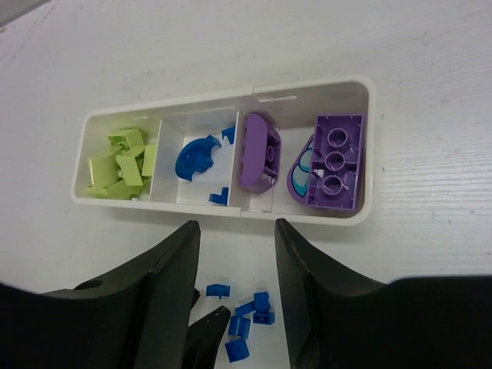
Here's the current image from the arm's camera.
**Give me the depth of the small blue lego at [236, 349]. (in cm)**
25.8 centimeters

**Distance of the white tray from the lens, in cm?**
30.1 centimeters

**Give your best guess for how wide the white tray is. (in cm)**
9.8 centimeters

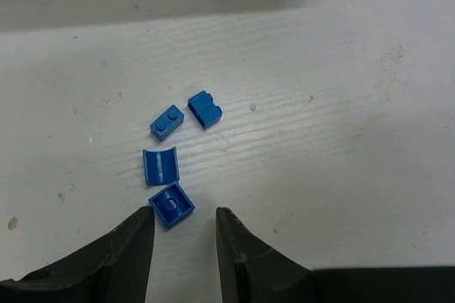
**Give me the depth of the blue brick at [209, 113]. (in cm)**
16.4 centimeters

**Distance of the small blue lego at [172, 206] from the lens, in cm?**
15.6 centimeters

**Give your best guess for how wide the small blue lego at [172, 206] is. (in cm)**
1.6 centimeters

